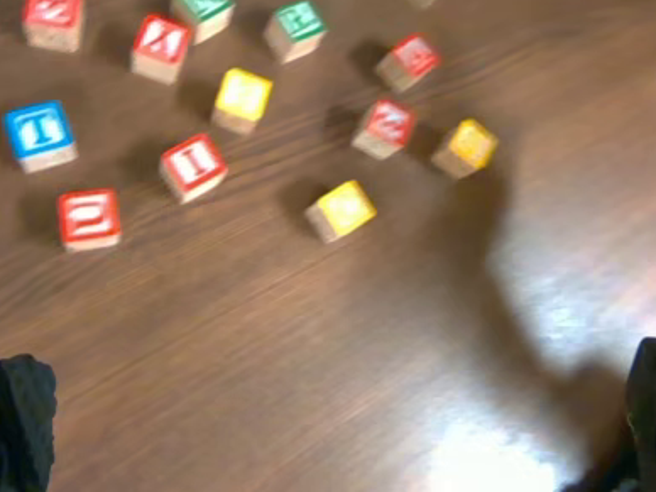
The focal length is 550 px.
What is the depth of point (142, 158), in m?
0.379
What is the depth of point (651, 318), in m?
0.487
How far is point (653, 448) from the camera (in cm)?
8.4
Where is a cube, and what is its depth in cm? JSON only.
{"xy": [39, 131], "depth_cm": 33.2}
